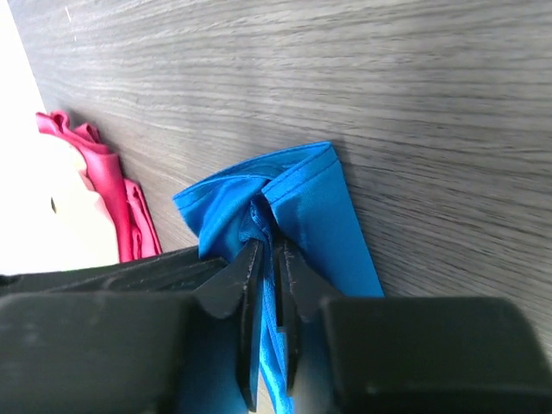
Operator: Tell me if the pink cloth at pixel (122,194) is further right than the fingers.
A: No
B: Yes
Robot: A
Operator: Along the approach axis only, how far from the fingertips to the pink cloth at pixel (122,194)?
A: 375 mm
B: 67 mm
C: 212 mm
D: 120 mm
Robot: D
Operator: How far is the fingertip position from the bright blue shiny cloth at pixel (291,189)?
A: 81 mm
B: 148 mm
C: 45 mm
D: 24 mm
Robot: C
